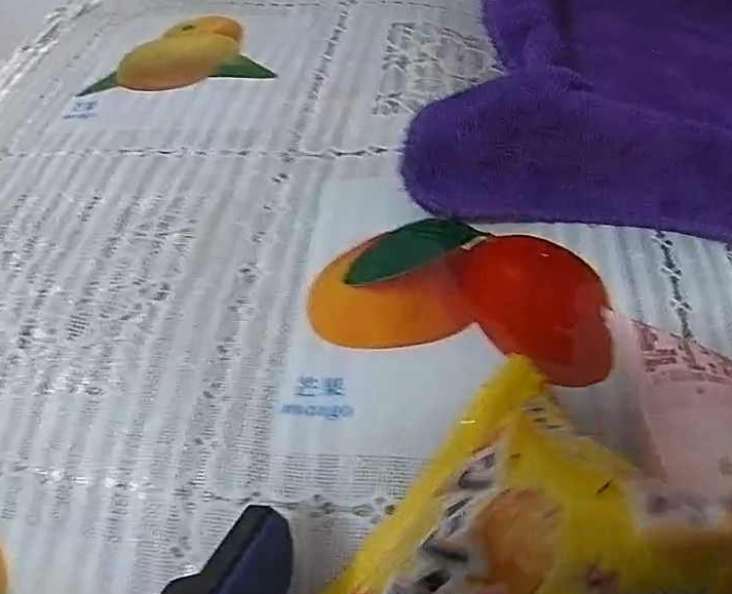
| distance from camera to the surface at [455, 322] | 16.1 cm |
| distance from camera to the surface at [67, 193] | 20.0 cm |
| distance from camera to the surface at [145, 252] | 18.0 cm |
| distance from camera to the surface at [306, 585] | 11.9 cm |
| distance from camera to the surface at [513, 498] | 9.0 cm |
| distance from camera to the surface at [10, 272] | 17.8 cm |
